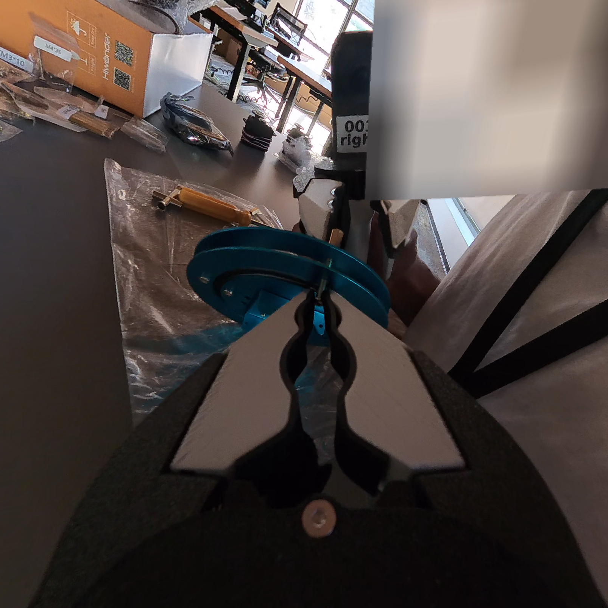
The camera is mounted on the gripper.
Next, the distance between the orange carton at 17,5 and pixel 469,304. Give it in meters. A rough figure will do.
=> 0.52 m
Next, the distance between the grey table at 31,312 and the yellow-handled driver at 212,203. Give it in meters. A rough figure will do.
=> 0.18 m
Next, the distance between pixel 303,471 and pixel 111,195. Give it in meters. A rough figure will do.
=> 0.26 m
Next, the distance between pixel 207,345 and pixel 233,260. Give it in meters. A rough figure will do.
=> 0.09 m
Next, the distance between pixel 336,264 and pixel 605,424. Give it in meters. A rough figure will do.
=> 0.17 m
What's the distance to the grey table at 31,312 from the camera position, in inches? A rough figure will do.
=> 7 in
